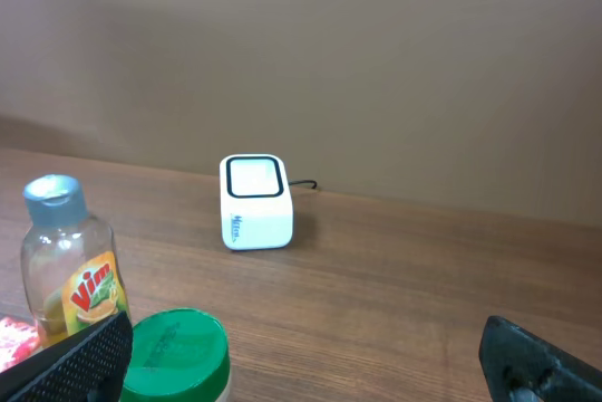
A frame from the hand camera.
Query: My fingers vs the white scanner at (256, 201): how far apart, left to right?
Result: Left: 64 millimetres
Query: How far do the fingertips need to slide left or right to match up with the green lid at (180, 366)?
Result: Left: 72 millimetres
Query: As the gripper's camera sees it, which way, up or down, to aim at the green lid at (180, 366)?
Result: Down
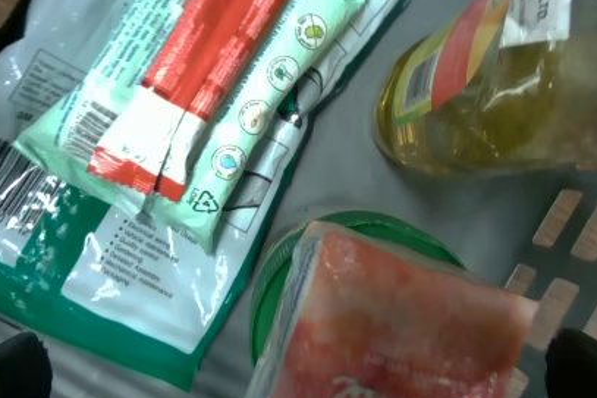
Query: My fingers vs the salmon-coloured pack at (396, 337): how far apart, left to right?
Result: Right: 22 millimetres
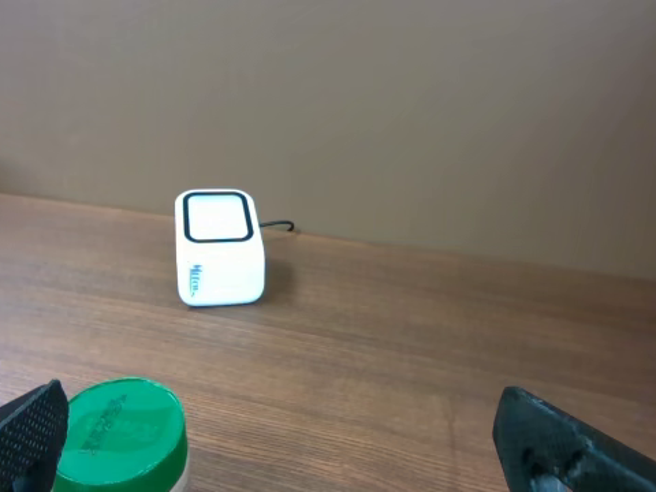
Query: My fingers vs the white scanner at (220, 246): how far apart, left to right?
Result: Left: 64 millimetres
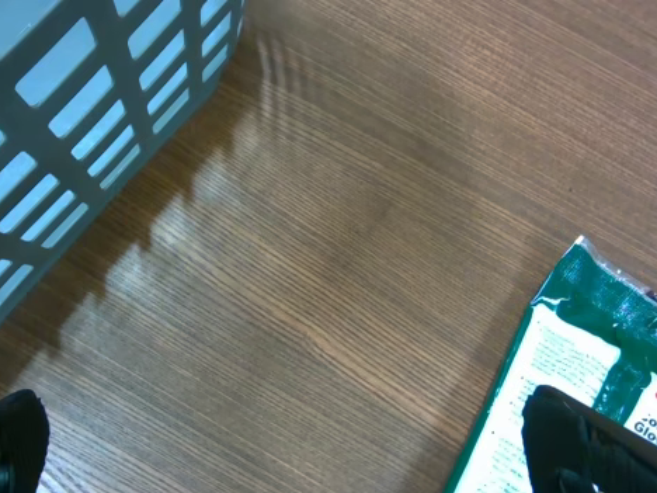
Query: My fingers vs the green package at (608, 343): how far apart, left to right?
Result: Right: 183 millimetres
